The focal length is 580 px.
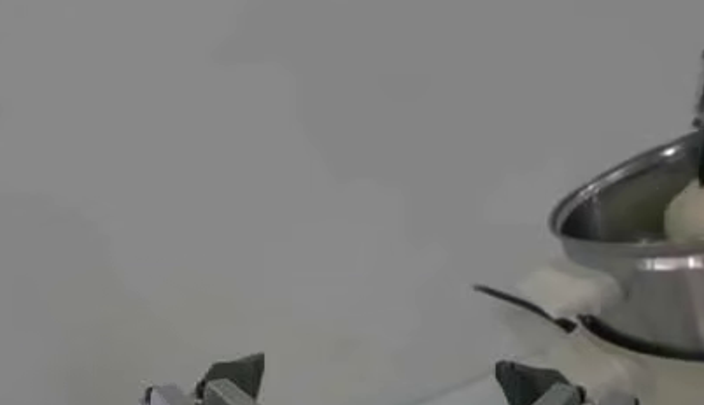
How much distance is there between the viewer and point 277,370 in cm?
66.3

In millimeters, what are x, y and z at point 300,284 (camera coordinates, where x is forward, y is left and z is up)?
(656, 59, -95)

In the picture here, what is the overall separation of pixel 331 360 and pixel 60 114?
15.67 inches

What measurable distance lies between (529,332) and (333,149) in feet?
1.09

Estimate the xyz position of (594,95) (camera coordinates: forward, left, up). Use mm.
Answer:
(675, -282, 123)

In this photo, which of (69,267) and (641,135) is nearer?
(69,267)

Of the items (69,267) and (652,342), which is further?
(69,267)

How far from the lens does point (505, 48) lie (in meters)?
0.66

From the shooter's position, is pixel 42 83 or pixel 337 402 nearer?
pixel 42 83

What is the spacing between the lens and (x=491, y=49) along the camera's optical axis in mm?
656

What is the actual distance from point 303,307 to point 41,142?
328 mm

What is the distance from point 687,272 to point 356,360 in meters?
0.43

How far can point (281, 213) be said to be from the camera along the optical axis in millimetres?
643

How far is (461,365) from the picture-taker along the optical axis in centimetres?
70.1

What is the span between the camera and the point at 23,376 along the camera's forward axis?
1.997ft

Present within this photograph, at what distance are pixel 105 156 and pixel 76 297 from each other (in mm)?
154

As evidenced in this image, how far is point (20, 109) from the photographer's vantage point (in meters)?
0.59

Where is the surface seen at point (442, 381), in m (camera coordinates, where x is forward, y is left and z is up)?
(0.699, -0.111, -0.220)

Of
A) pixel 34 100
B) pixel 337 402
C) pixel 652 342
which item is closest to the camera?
pixel 652 342

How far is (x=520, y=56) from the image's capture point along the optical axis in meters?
0.66

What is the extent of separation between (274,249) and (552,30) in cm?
40.0

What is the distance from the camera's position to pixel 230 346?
650mm

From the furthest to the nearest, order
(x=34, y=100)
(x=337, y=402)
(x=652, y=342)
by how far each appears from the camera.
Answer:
(x=337, y=402) > (x=34, y=100) > (x=652, y=342)
